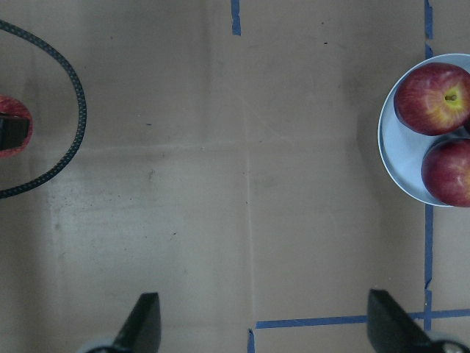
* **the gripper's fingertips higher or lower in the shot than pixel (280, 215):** Lower.
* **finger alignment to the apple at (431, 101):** Right by 0.190 m / up by 0.118 m.
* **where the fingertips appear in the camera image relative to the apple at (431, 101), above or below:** Below.
